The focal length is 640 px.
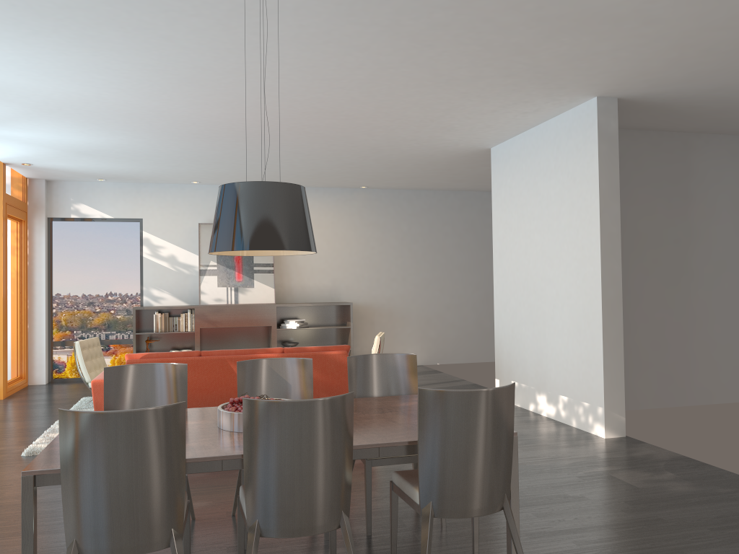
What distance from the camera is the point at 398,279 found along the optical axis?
37.4 ft

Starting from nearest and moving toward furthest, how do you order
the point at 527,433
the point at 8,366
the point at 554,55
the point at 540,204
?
the point at 554,55, the point at 527,433, the point at 540,204, the point at 8,366

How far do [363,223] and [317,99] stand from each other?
542 centimetres

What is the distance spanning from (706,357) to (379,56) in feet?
17.3

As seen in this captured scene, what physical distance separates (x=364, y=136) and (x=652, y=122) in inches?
124

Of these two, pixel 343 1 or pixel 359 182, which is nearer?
pixel 343 1

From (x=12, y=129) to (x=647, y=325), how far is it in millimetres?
7252

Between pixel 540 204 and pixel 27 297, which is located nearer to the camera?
pixel 540 204

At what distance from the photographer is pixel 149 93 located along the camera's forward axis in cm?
563

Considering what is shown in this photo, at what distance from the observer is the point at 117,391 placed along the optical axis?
3816 mm

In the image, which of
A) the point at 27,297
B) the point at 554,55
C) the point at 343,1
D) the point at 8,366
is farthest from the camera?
the point at 27,297

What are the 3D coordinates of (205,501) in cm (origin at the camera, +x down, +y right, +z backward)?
(154, -110, -427)

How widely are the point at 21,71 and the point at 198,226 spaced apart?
5451mm

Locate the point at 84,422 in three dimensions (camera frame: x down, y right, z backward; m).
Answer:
(0.57, -1.07, -2.40)

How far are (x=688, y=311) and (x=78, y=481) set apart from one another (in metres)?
6.85

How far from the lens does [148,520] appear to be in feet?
8.18

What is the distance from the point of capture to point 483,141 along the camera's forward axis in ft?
25.3

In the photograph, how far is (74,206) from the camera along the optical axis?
33.0 ft

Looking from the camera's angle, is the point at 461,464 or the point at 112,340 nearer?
the point at 461,464

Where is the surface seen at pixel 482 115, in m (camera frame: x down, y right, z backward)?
(-1.59, 1.15, -6.50)

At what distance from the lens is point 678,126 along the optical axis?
711 centimetres

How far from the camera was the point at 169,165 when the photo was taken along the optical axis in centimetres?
890

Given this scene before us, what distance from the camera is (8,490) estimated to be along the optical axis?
458 cm
